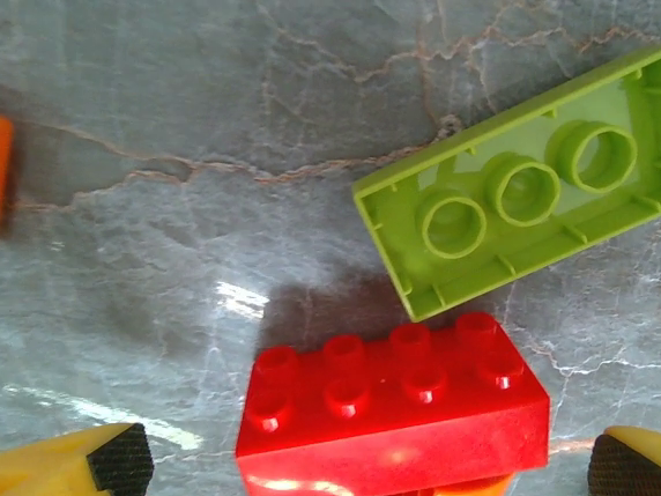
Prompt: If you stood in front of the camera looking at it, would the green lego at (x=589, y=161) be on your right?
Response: No.

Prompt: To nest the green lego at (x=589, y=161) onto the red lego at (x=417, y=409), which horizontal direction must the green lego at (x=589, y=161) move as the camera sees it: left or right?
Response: Left.

